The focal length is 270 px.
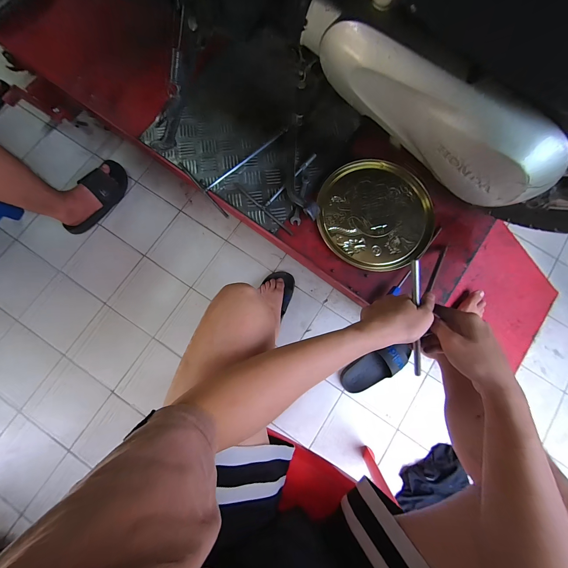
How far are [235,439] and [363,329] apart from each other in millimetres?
187

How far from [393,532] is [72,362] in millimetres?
945

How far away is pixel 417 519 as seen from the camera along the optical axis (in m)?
0.355

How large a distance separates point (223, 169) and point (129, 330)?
597mm

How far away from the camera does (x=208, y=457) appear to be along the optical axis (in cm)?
23.7

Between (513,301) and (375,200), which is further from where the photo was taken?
(513,301)

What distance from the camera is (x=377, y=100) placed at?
35.5 cm

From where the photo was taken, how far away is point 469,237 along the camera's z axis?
0.611 meters

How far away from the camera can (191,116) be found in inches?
25.56

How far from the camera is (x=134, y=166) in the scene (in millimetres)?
980

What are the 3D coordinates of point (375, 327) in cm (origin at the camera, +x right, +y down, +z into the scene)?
(11.1, 5.2, 32.5)

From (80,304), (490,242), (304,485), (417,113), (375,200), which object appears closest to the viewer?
(417,113)

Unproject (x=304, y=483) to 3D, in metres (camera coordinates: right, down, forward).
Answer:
(0.034, 0.328, 0.440)

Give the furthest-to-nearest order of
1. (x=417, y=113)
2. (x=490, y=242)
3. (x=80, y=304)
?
(x=80, y=304) → (x=490, y=242) → (x=417, y=113)

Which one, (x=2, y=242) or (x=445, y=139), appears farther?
(x=2, y=242)

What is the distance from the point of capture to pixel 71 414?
82.2cm

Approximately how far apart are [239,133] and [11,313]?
3.085 ft

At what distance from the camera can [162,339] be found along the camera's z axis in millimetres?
864

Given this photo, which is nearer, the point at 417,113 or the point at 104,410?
the point at 417,113

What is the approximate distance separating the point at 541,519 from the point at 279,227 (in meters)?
0.557

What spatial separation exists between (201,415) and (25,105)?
138.9cm

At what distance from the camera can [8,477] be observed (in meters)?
0.796

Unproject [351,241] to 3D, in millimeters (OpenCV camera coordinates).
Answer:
(149, -93, 593)
